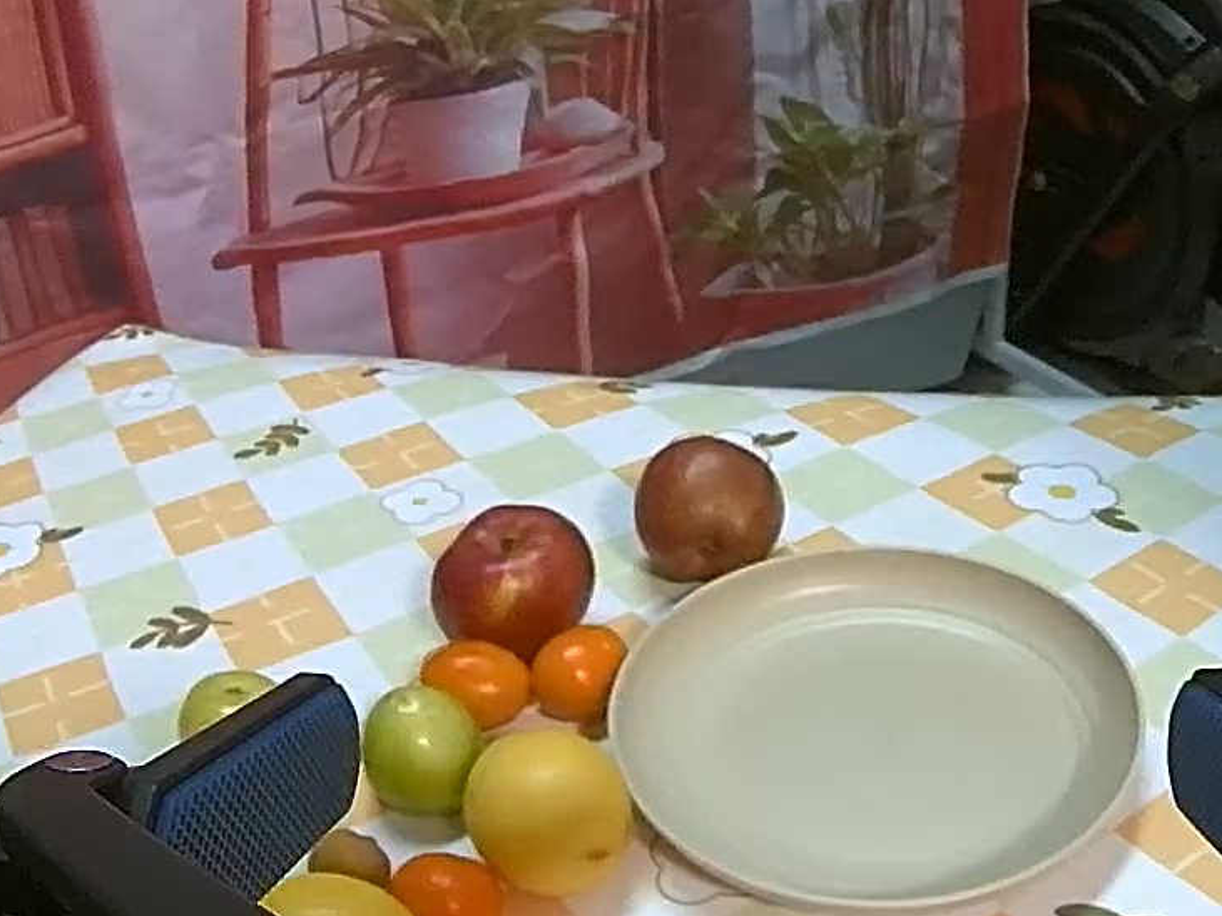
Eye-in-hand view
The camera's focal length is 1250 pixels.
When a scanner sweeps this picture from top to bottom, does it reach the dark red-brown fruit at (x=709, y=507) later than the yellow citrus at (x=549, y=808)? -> No
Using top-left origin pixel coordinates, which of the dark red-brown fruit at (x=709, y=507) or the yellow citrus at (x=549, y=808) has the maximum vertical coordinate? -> The yellow citrus
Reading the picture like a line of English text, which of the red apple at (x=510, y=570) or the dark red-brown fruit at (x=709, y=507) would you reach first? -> The red apple
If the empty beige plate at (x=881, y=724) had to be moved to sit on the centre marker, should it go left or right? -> Left
